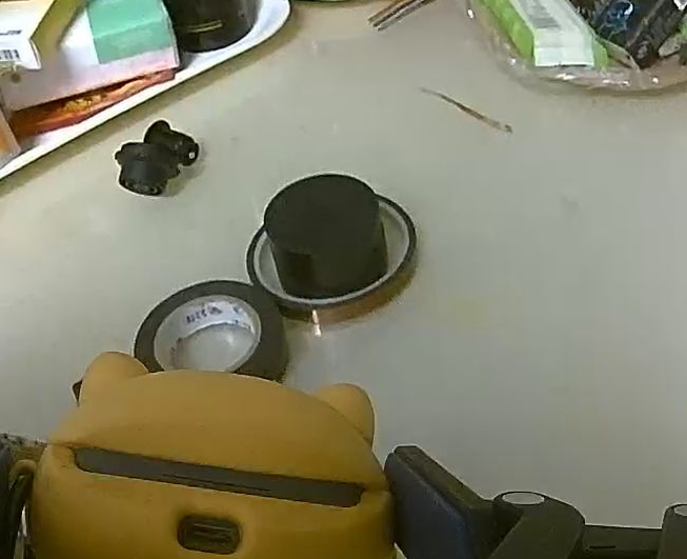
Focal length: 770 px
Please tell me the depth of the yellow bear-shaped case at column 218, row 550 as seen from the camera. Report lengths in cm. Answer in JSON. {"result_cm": 10.2}
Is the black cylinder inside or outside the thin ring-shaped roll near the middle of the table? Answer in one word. Inside
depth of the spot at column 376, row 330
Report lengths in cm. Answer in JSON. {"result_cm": 38.7}
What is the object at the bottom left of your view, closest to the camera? It is a yellow case with two rounded ears and a dark slot across it.
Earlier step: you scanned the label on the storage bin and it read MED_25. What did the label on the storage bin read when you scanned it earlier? The label on the storage bin read MED_25.
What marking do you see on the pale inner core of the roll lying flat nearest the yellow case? Small printed lettering
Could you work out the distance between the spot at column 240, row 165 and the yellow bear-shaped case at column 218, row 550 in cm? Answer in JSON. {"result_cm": 40.7}
